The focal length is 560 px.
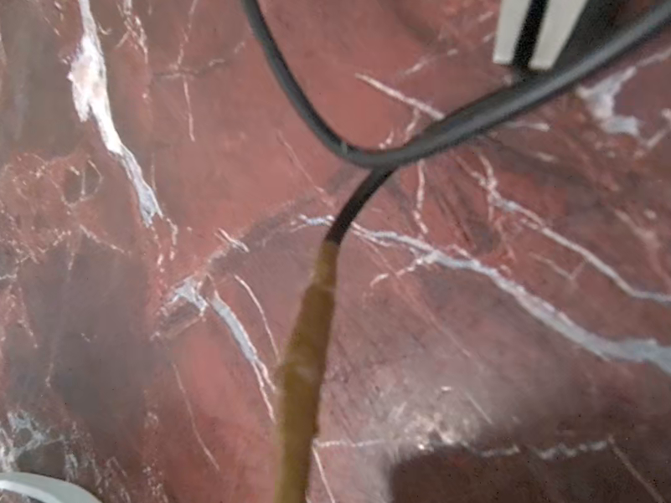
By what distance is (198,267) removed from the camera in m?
0.162

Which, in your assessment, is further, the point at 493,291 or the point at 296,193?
the point at 296,193

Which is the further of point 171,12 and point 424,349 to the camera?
point 171,12

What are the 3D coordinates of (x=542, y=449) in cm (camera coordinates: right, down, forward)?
(3.9, 3.4, 10.0)

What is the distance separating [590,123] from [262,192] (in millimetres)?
79

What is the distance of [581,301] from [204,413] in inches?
4.27

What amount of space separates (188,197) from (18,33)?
0.115m

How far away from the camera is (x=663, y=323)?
0.089m

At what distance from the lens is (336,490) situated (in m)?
0.130

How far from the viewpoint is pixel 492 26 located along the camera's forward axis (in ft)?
0.357

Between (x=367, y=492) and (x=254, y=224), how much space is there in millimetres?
68

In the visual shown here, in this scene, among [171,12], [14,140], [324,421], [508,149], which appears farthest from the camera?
[14,140]

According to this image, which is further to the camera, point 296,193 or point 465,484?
point 296,193

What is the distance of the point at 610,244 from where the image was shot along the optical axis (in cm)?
9.5

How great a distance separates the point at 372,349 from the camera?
4.90 inches

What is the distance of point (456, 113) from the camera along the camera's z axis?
11.0cm

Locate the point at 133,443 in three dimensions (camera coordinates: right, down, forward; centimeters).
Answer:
(-6.6, 6.0, 18.3)

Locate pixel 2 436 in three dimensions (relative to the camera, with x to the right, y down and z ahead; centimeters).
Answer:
(-14.4, 7.6, 24.3)

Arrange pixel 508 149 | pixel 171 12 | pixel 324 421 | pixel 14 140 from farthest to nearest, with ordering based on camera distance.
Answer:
pixel 14 140 → pixel 171 12 → pixel 324 421 → pixel 508 149

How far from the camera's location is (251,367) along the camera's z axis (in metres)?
0.148

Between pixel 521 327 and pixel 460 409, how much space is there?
0.067 feet

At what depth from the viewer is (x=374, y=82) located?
0.125m

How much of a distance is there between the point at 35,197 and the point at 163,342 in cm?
8.8
